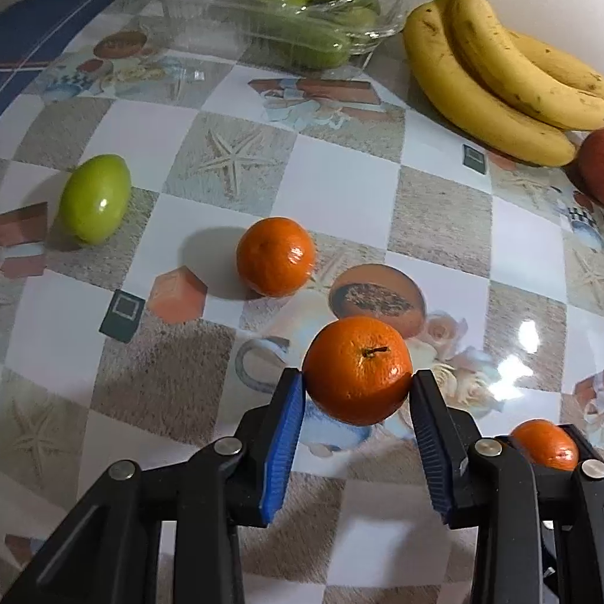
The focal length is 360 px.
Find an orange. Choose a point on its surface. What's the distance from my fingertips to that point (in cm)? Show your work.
Where the fingertips would meet: at (352, 377), depth ≈ 13.1 cm
Orange: at (358, 366), depth ≈ 11.3 cm
Forward = object depth - fingertip depth = 11.3 - 13.1 = -1.8 cm
Right of the fingertips ≈ 0.2 cm
Down from the fingertips ≈ -0.8 cm
Straight-line distance = √(forward² + right² + down²) = √((-1.8)² + 0.2² + (-0.8)²) = 2.0 cm
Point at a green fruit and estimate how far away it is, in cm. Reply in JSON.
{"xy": [96, 193], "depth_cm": 13.9}
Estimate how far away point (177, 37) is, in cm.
22.0
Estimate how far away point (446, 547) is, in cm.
15.4
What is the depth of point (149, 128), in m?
0.186
